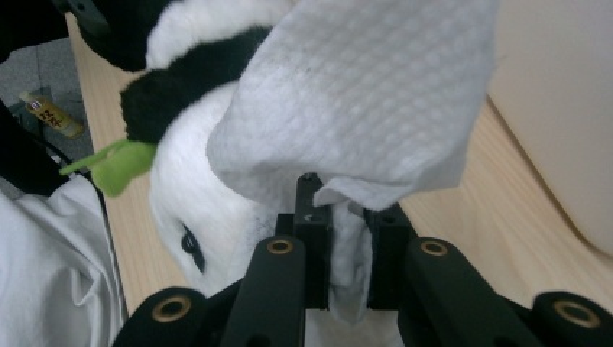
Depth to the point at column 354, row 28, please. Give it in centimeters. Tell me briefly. 6.8 centimetres.
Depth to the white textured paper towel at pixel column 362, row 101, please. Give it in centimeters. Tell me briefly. 7.5 centimetres.
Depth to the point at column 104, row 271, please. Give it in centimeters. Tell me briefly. 30.2 centimetres.
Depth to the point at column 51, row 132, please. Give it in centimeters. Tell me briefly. 113.3 centimetres.
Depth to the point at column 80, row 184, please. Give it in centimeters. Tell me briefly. 36.0 centimetres.
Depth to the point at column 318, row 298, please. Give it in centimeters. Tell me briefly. 7.9 centimetres.
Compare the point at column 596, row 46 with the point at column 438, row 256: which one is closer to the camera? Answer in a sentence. The point at column 438, row 256 is closer.
